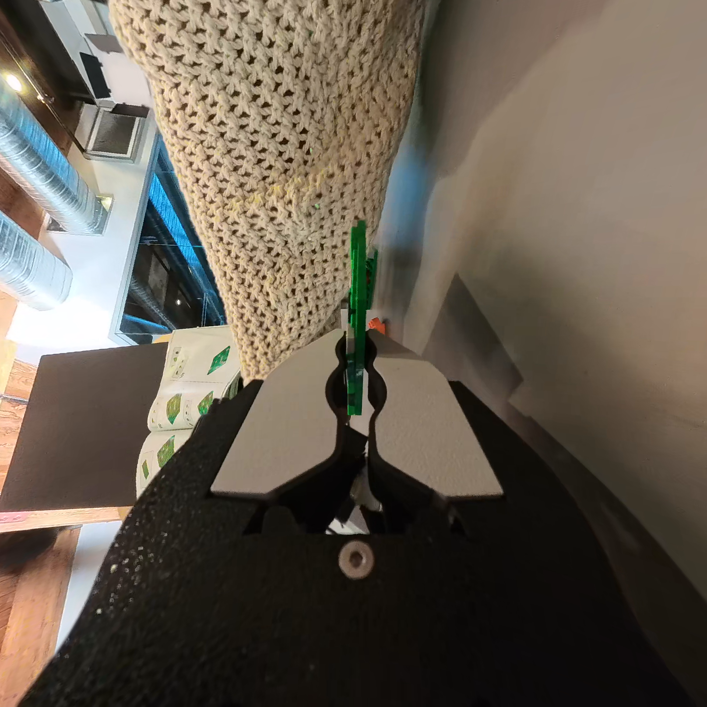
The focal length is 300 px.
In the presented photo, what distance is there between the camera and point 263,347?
200 mm

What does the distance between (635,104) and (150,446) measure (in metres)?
0.625

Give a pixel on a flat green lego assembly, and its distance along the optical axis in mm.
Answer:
(358, 275), 106 mm

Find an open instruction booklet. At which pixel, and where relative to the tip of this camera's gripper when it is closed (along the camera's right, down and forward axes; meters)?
(191, 386), offset (-0.275, 0.066, 0.359)

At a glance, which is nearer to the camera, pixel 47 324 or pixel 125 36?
pixel 125 36

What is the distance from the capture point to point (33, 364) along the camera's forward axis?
2939 mm

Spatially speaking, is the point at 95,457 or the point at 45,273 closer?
the point at 95,457

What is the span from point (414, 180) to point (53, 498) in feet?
2.389

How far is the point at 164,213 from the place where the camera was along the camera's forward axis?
4.244 meters

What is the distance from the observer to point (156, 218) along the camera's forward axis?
161.71 inches

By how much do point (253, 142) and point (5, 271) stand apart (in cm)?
317.1

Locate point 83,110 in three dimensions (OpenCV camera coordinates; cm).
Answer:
(-301.2, -270.8, 330.8)

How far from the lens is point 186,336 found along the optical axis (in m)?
0.574

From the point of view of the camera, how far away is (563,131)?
0.292ft

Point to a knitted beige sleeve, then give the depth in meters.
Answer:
[275,152], 0.137 meters

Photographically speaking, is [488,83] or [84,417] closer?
[488,83]

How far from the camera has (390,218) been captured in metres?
0.257

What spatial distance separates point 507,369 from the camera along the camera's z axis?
113mm

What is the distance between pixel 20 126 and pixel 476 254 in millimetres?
3447

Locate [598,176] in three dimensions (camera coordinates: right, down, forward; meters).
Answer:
(0.065, -0.047, 0.079)
